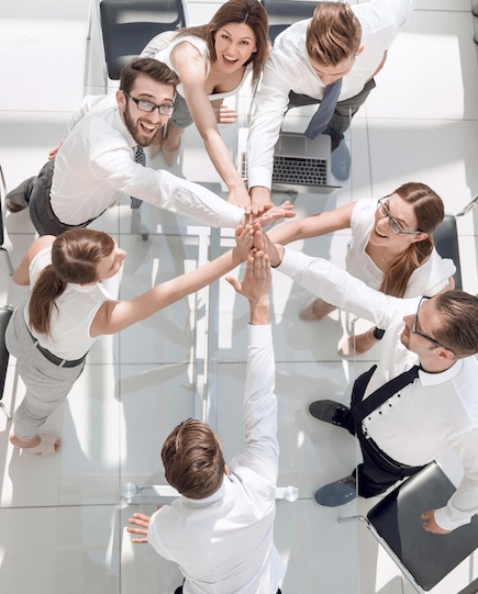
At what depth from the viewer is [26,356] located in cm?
292

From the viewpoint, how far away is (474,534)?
3225 mm

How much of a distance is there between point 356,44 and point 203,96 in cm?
64

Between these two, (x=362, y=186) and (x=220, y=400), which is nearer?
(x=220, y=400)

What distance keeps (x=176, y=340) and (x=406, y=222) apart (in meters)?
1.03

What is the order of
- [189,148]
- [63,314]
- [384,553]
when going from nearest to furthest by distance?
[63,314] < [189,148] < [384,553]

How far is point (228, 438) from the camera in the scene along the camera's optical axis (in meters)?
2.81

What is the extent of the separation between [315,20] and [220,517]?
1911 mm

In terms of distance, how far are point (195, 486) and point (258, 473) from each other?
287 mm

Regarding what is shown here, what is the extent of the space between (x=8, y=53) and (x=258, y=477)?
306 centimetres

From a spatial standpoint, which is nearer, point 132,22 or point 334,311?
point 334,311

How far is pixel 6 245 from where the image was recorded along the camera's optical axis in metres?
3.99

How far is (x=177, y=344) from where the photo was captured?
293 cm

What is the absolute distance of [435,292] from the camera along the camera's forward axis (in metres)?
3.12

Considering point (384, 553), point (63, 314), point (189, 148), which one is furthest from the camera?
point (384, 553)

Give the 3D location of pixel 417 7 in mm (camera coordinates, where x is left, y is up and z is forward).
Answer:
(-1144, 1864, 4681)

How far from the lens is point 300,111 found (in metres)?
3.28

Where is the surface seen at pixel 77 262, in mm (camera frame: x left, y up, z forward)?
(544, 115, 2481)

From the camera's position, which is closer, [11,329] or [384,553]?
[11,329]

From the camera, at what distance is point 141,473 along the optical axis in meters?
2.74

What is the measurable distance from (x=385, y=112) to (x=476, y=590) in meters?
2.77

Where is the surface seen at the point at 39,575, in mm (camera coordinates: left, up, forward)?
(942, -1315, 3496)

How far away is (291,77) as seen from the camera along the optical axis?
3103 millimetres
